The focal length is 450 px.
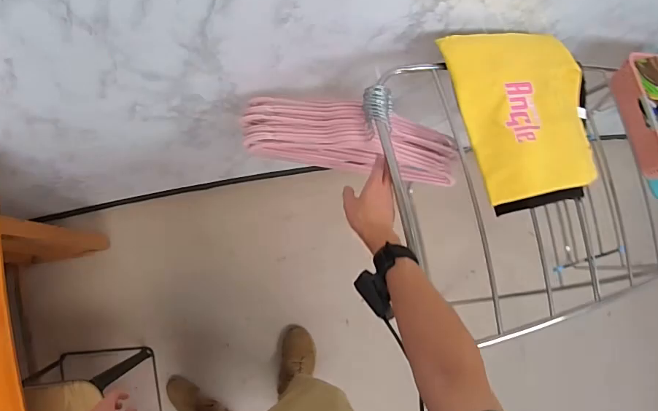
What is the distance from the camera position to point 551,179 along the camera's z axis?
2.275 ft

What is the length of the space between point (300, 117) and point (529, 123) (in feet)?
1.31

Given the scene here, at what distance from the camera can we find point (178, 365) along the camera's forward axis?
4.290 ft

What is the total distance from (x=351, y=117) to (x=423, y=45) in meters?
0.23

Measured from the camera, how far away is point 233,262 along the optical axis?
1.37m

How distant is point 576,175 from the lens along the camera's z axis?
0.70 m

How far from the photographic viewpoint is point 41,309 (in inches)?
46.67

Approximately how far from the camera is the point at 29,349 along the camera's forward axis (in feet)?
3.54

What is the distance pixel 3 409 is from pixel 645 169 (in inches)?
51.21

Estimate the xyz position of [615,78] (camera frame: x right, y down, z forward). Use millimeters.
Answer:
(610, -274, 769)

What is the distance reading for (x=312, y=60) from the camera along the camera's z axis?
80.0cm

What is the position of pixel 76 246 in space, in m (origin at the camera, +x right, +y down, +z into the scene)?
(-0.761, 0.116, 1.206)

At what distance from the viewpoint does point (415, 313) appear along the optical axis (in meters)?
0.47

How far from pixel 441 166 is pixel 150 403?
42.30 inches

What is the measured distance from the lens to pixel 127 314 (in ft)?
4.21

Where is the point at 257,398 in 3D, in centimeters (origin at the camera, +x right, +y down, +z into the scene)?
(-21.5, 62.1, 134.3)
